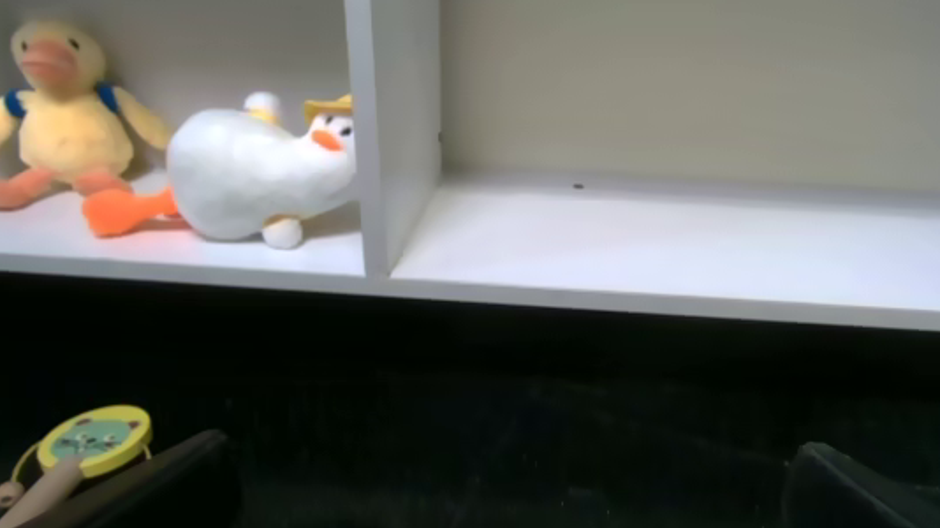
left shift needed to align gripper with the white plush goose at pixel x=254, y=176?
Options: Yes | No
Yes

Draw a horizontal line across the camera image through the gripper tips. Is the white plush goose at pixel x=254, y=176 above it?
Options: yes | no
yes

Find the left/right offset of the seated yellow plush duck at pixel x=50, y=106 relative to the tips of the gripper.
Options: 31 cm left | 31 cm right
31 cm left

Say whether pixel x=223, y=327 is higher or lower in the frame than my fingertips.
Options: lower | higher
higher

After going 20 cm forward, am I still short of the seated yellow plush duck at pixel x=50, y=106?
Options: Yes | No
Yes

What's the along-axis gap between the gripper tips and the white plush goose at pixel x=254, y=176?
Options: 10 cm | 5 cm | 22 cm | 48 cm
22 cm

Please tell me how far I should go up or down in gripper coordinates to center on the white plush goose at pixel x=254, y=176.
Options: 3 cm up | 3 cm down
3 cm down

